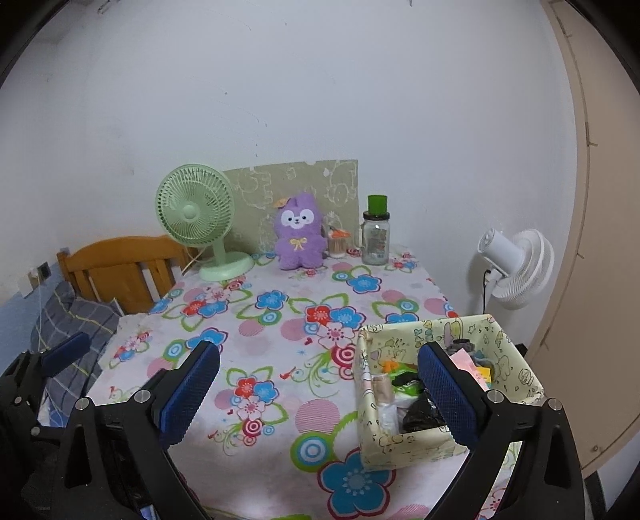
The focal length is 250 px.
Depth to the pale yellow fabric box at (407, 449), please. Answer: 156 mm
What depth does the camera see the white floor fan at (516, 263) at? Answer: 596 mm
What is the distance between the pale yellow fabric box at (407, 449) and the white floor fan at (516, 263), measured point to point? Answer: 732 mm
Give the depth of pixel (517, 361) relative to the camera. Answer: 205 mm
